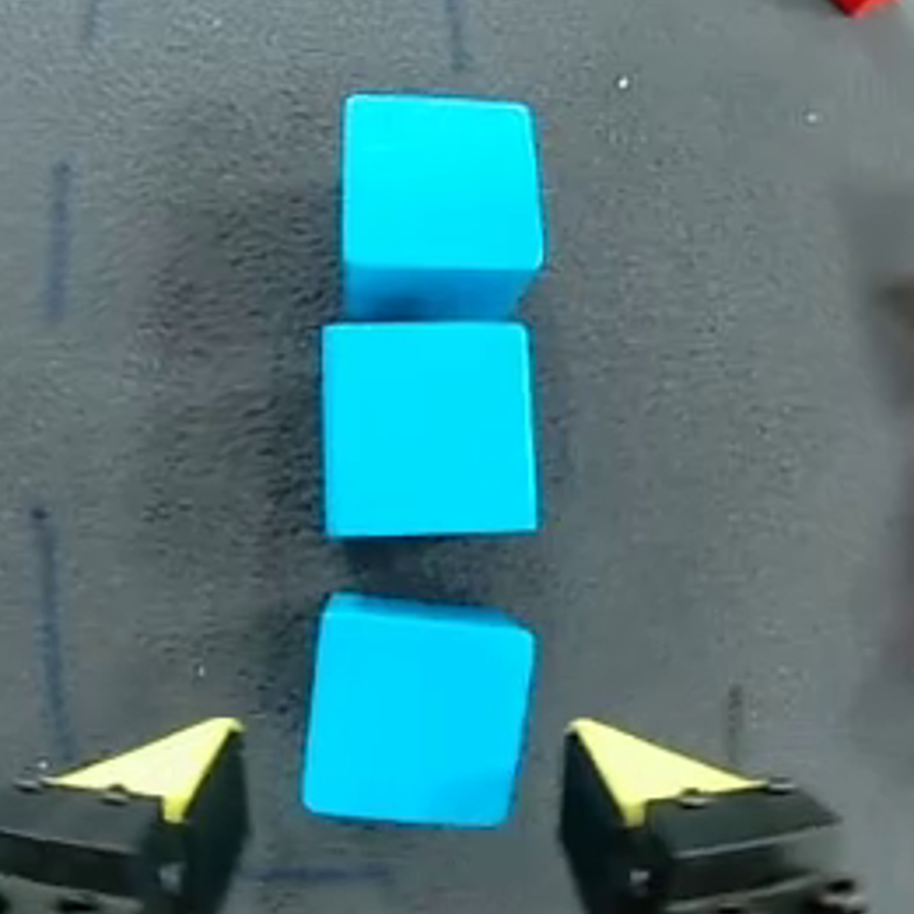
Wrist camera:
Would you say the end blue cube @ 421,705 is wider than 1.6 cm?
Yep
